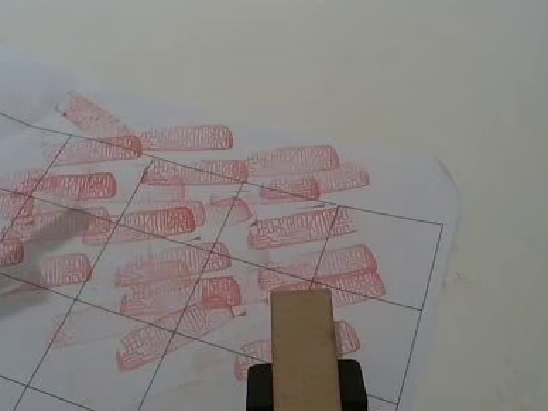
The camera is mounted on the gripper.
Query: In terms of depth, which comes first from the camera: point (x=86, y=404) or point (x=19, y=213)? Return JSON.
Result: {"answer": "point (x=86, y=404)"}
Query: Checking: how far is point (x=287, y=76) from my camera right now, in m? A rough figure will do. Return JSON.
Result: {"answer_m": 0.26}
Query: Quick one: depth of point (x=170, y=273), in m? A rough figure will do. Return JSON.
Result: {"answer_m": 0.22}
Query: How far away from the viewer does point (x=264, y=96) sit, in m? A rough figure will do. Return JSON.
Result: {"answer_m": 0.26}
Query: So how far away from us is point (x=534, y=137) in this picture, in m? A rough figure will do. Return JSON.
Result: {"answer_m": 0.24}
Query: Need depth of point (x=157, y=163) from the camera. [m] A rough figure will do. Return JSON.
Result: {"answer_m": 0.24}
